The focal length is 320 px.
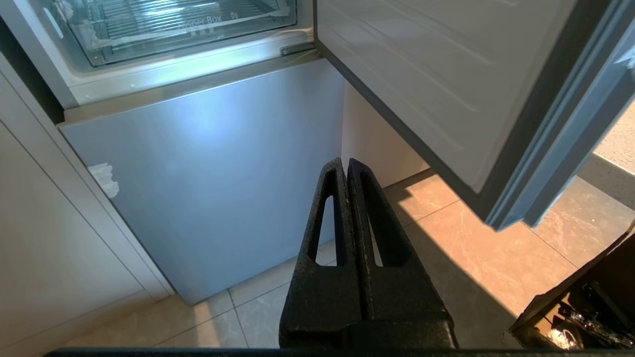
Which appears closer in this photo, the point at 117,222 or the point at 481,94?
the point at 481,94

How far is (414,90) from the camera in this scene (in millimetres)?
482

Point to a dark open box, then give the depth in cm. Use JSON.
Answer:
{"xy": [585, 303], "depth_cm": 104.6}

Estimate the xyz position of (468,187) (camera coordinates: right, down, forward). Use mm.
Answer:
(196, 15, 423)

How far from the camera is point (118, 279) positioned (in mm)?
1023

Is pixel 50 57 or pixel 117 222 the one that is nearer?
pixel 50 57

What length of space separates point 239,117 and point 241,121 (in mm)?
12

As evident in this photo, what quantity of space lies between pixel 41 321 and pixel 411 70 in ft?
4.121

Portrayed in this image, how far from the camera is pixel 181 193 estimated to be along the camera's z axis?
2.695 ft

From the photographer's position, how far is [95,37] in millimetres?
627

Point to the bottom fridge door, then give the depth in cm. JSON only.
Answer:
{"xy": [213, 169], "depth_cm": 82.4}

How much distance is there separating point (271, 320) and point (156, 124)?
0.772 meters

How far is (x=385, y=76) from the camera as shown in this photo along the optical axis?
1.783ft

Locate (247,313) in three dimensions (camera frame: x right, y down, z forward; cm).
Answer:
(-25.0, 48.7, 114.3)

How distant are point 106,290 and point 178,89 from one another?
2.455ft

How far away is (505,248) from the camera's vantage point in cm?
130.0

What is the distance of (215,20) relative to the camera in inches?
28.70

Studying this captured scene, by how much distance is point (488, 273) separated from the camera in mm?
1225

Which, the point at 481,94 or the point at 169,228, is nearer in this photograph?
the point at 481,94
